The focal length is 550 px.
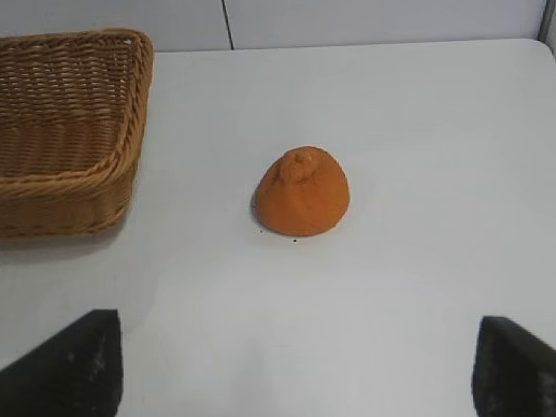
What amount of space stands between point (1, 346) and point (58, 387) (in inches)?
15.14

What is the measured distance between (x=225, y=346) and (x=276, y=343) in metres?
0.038

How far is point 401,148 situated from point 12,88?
1.341 ft

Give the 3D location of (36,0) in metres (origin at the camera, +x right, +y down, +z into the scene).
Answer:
(-0.289, -0.250, 0.679)

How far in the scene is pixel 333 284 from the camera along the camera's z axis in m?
0.440

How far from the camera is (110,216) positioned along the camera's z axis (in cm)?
46.1

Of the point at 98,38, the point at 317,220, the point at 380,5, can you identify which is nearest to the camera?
the point at 317,220

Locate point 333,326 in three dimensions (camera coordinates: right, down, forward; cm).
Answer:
(4.2, 8.9, 41.4)

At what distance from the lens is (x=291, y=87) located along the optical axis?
0.641 meters

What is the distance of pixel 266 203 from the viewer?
480 millimetres

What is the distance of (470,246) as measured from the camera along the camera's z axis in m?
0.455

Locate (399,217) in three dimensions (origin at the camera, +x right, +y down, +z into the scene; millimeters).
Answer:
(108, 8, 485)

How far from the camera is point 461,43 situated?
679 mm

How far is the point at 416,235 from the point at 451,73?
25.9 centimetres

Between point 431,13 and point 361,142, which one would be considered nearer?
point 361,142

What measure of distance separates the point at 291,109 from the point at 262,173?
0.358 ft

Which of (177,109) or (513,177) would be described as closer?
(513,177)

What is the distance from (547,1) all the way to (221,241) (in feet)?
1.557

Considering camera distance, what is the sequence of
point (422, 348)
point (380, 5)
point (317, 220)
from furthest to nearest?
point (380, 5) > point (317, 220) > point (422, 348)

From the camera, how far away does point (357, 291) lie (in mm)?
433

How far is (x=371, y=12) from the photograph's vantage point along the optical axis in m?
0.660

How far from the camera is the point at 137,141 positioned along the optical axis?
0.484m

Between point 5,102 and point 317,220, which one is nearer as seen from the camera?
point 317,220
